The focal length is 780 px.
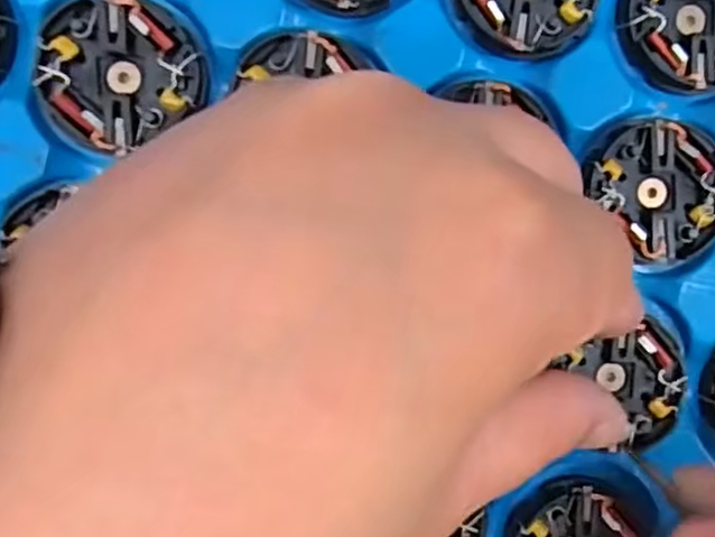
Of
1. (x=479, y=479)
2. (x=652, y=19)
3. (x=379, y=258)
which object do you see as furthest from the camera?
(x=652, y=19)

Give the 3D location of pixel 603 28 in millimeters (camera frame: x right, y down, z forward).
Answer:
(54, -53, 164)

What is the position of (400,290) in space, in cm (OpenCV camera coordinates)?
(0.5, 0.2, 8.4)

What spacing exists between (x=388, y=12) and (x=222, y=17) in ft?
0.112

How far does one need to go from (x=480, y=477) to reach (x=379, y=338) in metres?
0.048

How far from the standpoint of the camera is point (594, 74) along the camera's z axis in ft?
0.539

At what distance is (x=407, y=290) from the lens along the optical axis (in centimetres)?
8.4

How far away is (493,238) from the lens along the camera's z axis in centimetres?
8.6

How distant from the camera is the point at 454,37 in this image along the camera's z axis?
0.538 ft

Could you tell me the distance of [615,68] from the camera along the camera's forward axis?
164 millimetres

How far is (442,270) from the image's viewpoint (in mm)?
85

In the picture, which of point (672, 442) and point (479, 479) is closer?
point (479, 479)

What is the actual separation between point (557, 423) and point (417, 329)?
0.066 meters

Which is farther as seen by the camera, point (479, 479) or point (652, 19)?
point (652, 19)

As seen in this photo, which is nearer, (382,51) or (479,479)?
(479,479)

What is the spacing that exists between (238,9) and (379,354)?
105mm

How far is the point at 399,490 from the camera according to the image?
0.092 m

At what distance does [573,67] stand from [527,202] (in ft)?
0.288

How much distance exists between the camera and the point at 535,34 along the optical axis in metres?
0.160

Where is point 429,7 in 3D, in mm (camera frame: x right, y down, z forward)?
(16, -56, 164)

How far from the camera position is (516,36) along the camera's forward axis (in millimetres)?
159

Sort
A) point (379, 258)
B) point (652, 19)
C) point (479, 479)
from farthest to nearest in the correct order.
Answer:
point (652, 19) → point (479, 479) → point (379, 258)

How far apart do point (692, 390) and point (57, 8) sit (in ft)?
0.515
